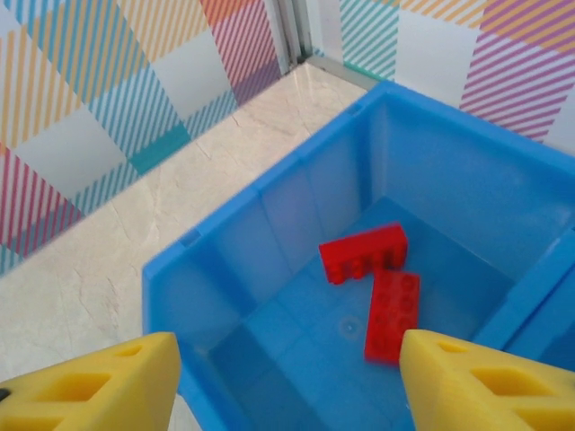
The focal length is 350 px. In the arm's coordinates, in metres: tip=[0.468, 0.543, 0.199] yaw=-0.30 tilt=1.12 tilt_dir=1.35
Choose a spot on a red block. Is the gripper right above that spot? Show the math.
Red block: pixel (350, 256)
Going straight down, the gripper lands at: (331, 429)
Gap right in the picture ≈ 0.025 m
Gap up in the picture ≈ 0.105 m
Picture right, in the arm's axes = (cos(yaw), sin(yaw)) = (cos(-0.30), sin(-0.30)) = (0.955, -0.296)
Picture up, in the arm's axes = (-sin(yaw), cos(yaw)) = (0.296, 0.955)
Move = gap right × picture right + gap up × picture up = 0.025 × (0.955, -0.296) + 0.105 × (0.296, 0.955) = (0.055, 0.093) m
New position = tip + move = (0.468, 0.543) + (0.055, 0.093) = (0.523, 0.636) m
Distance to move = √(0.055² + 0.093²) = 0.108 m
Lined up (within 0.02 m)? 0.108 ≥ 0.02, so no
